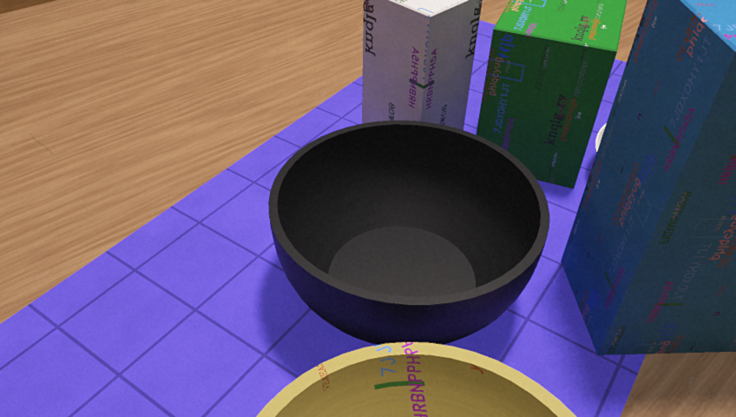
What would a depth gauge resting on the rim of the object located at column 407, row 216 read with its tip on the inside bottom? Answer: 53 mm.
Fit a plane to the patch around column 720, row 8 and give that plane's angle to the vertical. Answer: 90°.
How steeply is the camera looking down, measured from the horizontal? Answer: 41°.
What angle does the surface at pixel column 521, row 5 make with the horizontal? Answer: 0°.
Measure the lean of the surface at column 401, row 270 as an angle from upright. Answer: 90°.
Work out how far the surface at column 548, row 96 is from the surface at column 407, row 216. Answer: 102 mm.
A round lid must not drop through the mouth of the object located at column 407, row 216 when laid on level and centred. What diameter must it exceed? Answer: 115 mm.
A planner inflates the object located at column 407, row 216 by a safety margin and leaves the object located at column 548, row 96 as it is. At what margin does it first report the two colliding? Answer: 48 mm.
